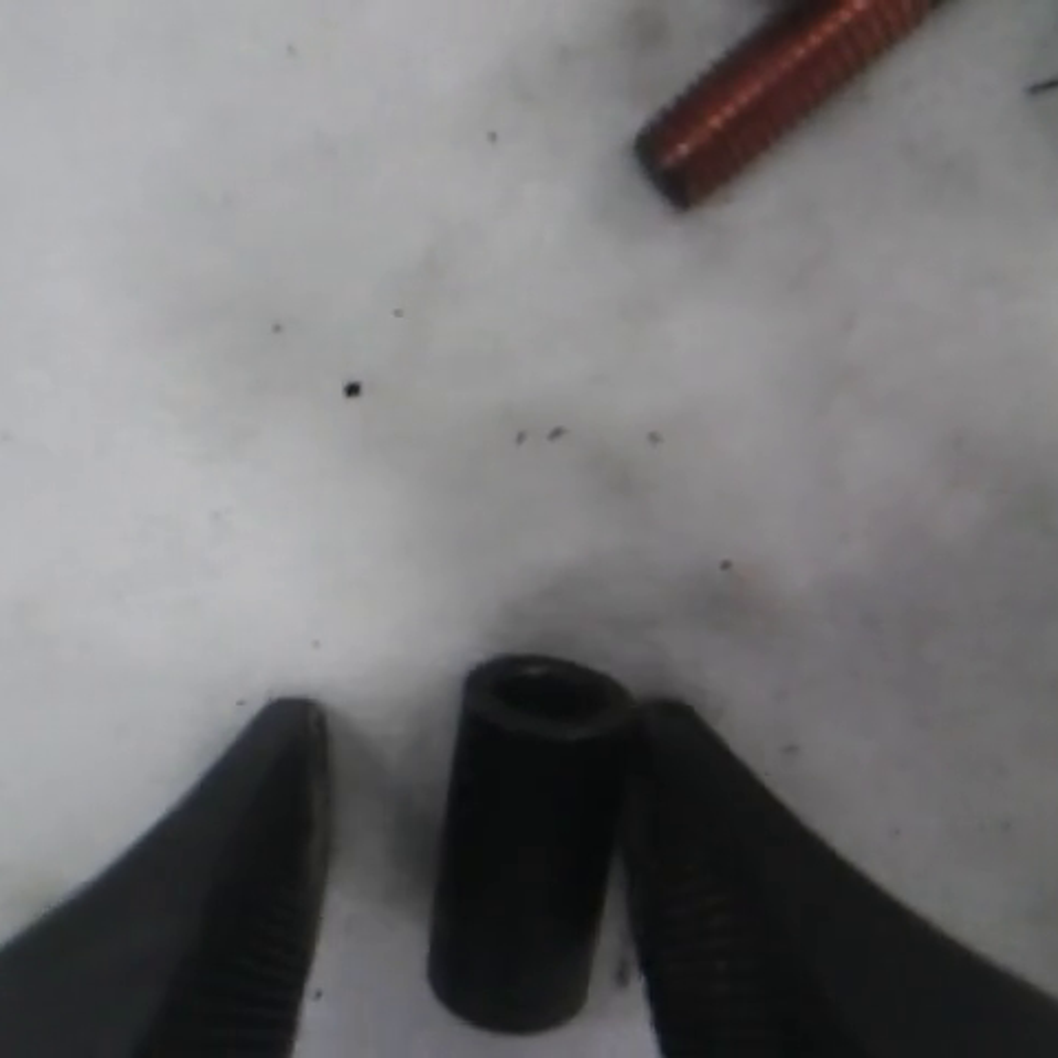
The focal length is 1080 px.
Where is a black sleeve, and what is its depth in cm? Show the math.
Pixel: (527, 871)
Edges: (441, 832), (611, 857)
Span in pixels = √((611 − 441)² + (857 − 832)²) = 172 px
Physical span ≈ 1.7 cm
Depth = focal length × physical span ÷ span in pixels = 1080 × 1.7 ÷ 172 = 10.7 cm
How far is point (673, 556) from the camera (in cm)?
11.2
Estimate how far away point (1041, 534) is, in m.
0.11
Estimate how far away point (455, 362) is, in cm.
10.6
